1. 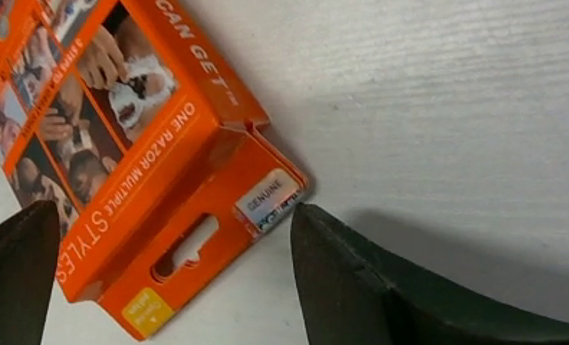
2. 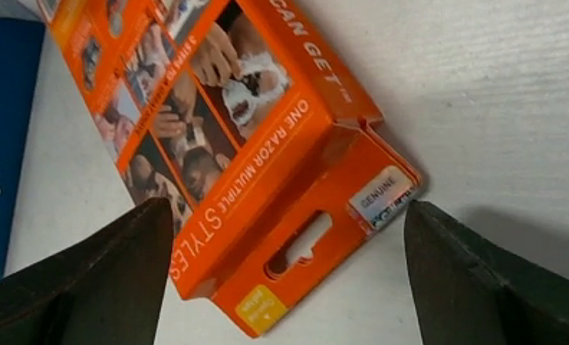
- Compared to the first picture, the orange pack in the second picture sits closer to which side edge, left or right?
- Right
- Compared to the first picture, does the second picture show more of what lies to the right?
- No
